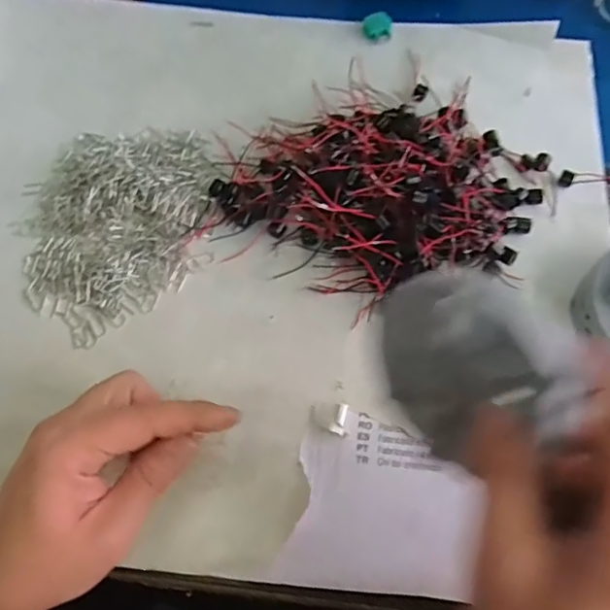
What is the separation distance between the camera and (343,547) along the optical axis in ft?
1.06

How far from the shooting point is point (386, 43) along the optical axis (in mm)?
474

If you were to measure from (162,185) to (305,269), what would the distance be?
0.12 meters

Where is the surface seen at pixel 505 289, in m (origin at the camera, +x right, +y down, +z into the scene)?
(0.139, -0.010, 0.385)

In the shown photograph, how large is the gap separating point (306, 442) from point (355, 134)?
220 millimetres

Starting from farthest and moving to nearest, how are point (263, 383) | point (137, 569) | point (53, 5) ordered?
1. point (53, 5)
2. point (263, 383)
3. point (137, 569)

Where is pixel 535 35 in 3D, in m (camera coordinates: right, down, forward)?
(0.193, -0.226, 0.464)

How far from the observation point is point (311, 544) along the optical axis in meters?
0.32

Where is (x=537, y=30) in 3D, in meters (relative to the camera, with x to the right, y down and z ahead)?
(0.195, -0.230, 0.464)

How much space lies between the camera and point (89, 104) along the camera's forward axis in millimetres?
447

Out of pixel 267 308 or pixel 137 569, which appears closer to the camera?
pixel 137 569

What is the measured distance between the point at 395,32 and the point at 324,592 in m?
0.43

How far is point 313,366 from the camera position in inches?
14.42

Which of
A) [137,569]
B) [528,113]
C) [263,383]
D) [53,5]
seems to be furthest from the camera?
[53,5]

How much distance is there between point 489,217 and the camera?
40.0 centimetres

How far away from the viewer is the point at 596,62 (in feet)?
1.53

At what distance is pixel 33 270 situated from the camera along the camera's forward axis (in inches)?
15.30

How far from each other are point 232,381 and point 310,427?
0.06 metres

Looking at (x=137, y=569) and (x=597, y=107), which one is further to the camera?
(x=597, y=107)

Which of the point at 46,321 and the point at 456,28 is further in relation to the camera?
the point at 456,28

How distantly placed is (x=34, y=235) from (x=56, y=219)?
0.02 m

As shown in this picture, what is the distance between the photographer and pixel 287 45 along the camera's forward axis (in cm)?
48.0

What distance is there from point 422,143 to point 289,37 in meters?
0.17
